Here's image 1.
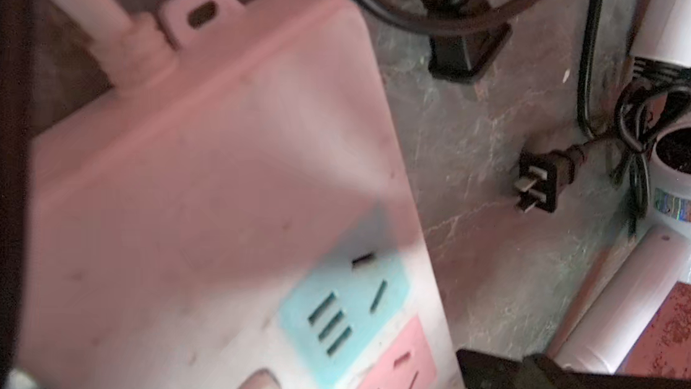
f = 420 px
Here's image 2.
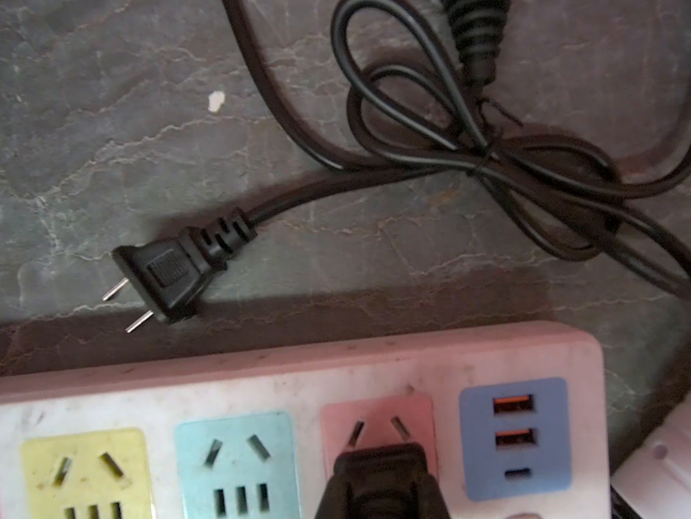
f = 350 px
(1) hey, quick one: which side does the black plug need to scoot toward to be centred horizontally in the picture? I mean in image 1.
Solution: left
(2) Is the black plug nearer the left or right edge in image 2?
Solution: left
